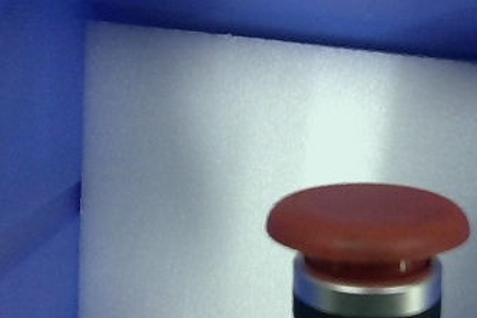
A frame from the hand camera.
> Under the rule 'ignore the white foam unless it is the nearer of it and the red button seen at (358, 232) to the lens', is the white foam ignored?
yes
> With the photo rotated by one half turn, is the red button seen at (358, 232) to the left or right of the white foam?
left
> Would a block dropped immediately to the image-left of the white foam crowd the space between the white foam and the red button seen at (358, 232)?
no
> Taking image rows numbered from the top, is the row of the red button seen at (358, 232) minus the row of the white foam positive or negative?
positive
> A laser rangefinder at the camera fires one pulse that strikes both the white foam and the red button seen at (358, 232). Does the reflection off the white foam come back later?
yes
